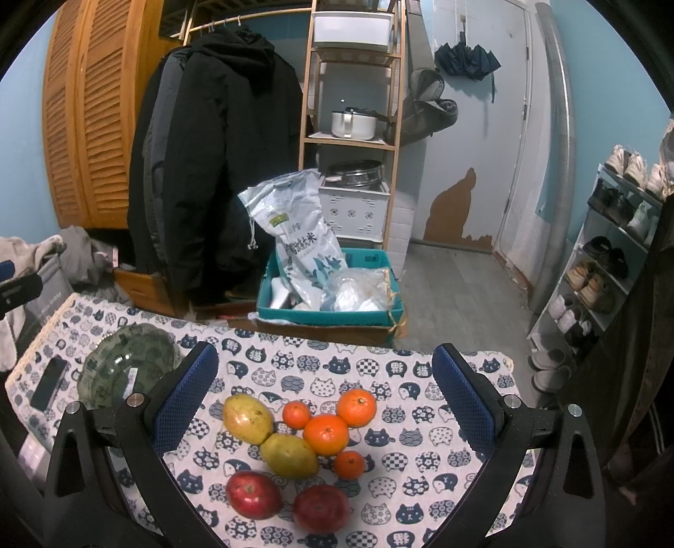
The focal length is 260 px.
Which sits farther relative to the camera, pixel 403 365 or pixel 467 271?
pixel 467 271

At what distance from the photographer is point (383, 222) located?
795mm

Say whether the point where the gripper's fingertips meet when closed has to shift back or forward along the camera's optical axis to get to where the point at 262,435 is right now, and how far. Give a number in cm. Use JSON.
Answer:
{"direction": "forward", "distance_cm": 17.0}

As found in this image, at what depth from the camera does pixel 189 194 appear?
0.557 metres

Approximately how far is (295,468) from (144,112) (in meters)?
0.907

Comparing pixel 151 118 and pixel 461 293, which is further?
pixel 461 293

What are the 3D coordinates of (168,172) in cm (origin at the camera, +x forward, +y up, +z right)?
(53.5, 25.4, -39.7)

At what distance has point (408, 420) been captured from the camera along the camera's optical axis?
36.8 centimetres

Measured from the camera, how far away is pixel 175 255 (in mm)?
625

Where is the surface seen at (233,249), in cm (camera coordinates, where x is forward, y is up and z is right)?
(72.6, 6.7, -27.1)

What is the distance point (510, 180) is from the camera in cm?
135.5

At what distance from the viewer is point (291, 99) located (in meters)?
0.754

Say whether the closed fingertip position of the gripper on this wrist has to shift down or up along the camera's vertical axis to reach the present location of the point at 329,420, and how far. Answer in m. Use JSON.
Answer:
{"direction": "down", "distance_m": 0.171}

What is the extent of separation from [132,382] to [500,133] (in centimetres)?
202.3

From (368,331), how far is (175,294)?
784mm

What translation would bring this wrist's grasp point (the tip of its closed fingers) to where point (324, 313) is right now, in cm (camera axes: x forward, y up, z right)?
(46.2, -5.7, -0.5)

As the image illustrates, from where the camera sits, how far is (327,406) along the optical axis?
0.391m

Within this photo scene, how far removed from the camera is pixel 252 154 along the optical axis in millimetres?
610

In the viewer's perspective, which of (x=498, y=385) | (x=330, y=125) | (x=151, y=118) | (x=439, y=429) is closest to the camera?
(x=439, y=429)

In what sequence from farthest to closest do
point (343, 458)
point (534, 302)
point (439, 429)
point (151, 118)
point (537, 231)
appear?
point (537, 231)
point (534, 302)
point (151, 118)
point (439, 429)
point (343, 458)

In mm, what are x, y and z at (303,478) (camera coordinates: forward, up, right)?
(264, -271, -29)

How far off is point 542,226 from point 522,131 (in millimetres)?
639

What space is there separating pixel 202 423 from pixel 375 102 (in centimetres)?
112.8

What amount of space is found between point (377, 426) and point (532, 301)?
1.346 meters

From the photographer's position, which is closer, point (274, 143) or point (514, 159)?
point (274, 143)

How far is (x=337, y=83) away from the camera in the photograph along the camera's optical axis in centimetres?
83.0

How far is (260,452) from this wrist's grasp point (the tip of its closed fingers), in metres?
0.264
